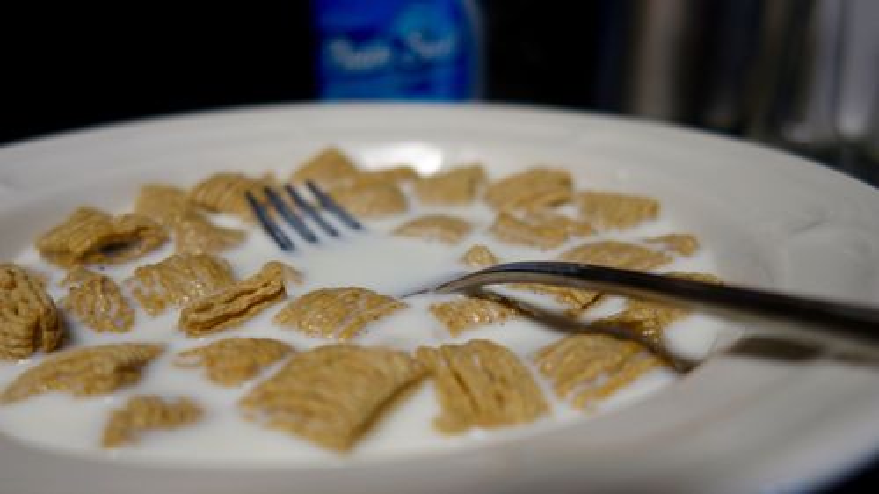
The direct distance between the metal fork located at 299,215 and the cereal piece located at 333,392 works out to 89 mm.
The cereal piece located at 333,392 sits 188 mm from the camera.
Straight-line distance, the surface at 718,305 to the fork tine located at 269,224: 112 mm.
The distance from the camera to the surface at 718,305 is 178 mm.
The camera's distance to the metal fork located at 299,215 comes out to 271 mm.
